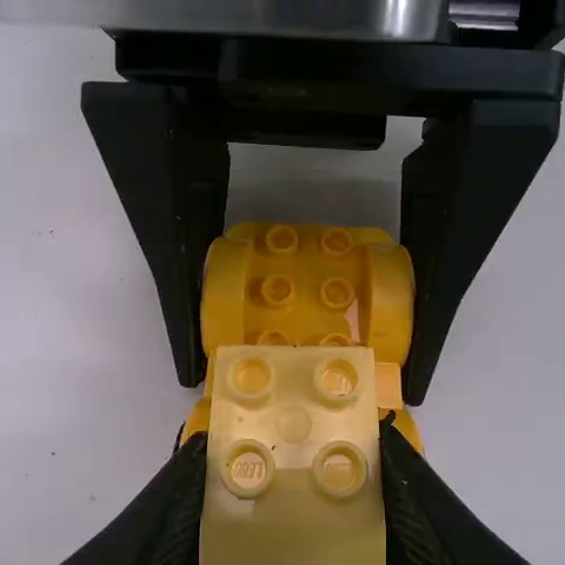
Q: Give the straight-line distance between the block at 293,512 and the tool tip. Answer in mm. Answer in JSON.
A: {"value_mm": 16}
